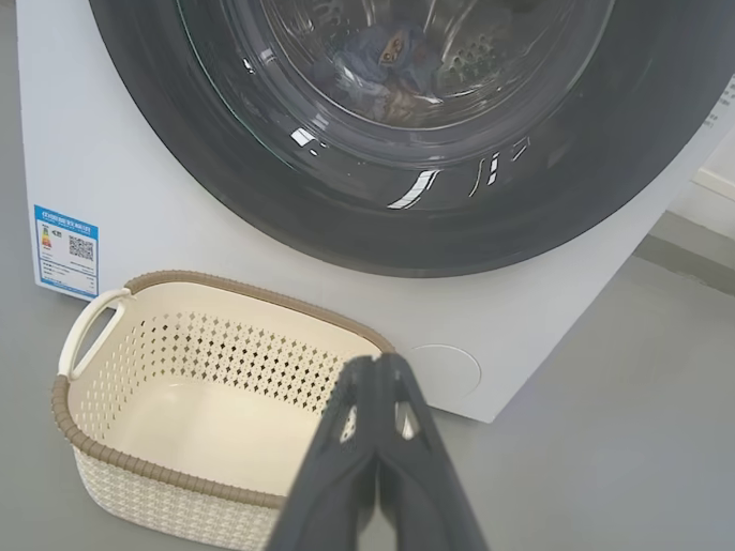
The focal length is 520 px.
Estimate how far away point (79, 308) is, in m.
0.60
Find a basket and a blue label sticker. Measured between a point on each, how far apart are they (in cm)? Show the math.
Basket: pixel (193, 393), depth ≈ 57.5 cm
Blue label sticker: pixel (70, 238), depth ≈ 53.8 cm
Gap in the image plane ≈ 20.5 cm
Depth gap = 57.5 - 53.8 = 3.7 cm
Straight-line distance = √(gap in the image plane² + depth gap²) = √(20.5² + 3.7²) = 20.8 cm
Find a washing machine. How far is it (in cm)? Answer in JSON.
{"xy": [378, 106], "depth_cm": 47.7}
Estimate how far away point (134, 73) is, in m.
0.40
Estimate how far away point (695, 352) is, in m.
1.08
